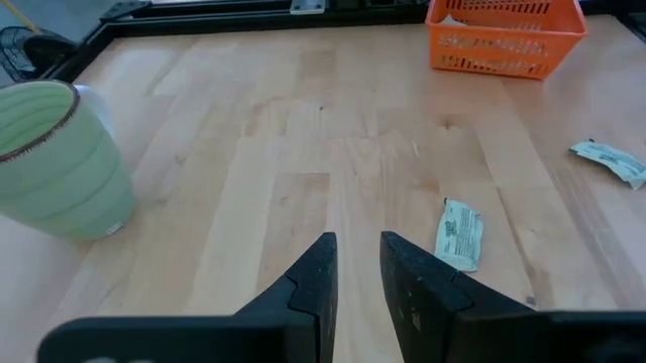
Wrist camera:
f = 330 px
> remaining TCP advance to the orange bin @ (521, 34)?
25.7 cm
> Should the jaws be shifted right to match up with the orange bin?
yes
> lateral delta fingertips to the green mug
17.7 cm left
> In the gripper's camera frame: up or down to point at the orange bin?
up
